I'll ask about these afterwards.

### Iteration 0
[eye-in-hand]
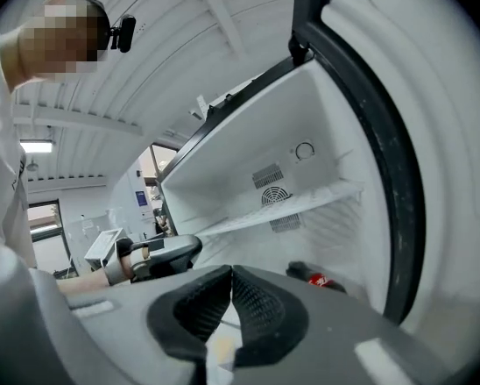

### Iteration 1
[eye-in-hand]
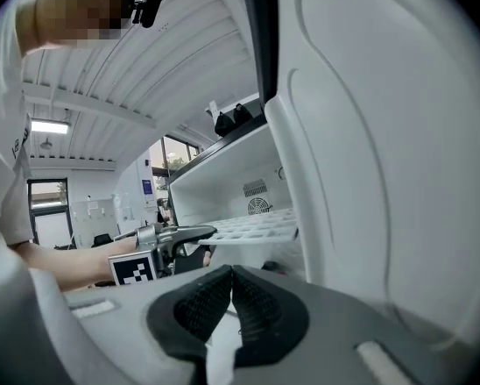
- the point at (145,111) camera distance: 1710 millimeters.
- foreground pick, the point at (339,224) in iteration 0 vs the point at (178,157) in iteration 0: The point at (178,157) in iteration 0.
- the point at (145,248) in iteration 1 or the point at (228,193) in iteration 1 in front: The point at (145,248) in iteration 1.
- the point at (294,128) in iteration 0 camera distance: 275 millimeters.
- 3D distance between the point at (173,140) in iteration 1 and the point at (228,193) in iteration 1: 5756 millimeters.
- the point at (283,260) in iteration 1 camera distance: 416 millimeters.
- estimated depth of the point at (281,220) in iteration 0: 374 millimeters.
